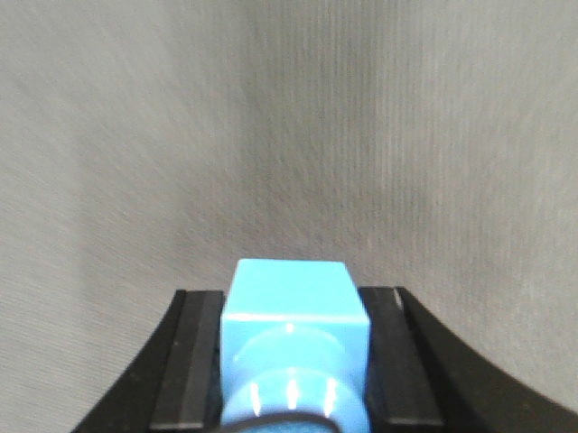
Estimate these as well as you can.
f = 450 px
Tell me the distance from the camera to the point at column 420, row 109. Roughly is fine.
It's 17cm away.

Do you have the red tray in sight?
no

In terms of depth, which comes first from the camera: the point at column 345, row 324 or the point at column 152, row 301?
The point at column 345, row 324, by the look of it.

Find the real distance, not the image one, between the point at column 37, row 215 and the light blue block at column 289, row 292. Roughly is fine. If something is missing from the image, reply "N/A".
About 12cm.

